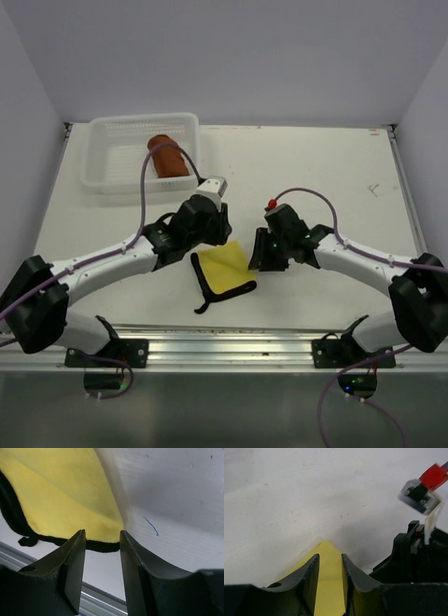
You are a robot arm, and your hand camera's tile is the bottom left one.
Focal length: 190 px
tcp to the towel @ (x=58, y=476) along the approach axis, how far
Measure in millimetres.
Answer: 47 millimetres.
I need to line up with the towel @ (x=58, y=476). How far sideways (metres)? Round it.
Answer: Left by 0.04 metres.
